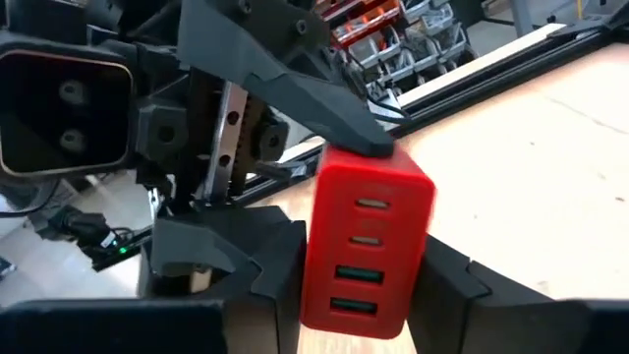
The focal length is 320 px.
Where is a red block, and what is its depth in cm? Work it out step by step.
Location: (369, 247)
Endpoints: (309, 230), (424, 248)
Apparent size = √((424 − 309)² + (248 − 230)²) = 116 px
True size ≈ 2.7 cm
Depth = focal length × true size ÷ apparent size = 320 × 2.7 ÷ 116 = 7.4 cm
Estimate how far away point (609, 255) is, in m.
0.211
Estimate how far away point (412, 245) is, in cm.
7.5
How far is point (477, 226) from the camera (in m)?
0.285
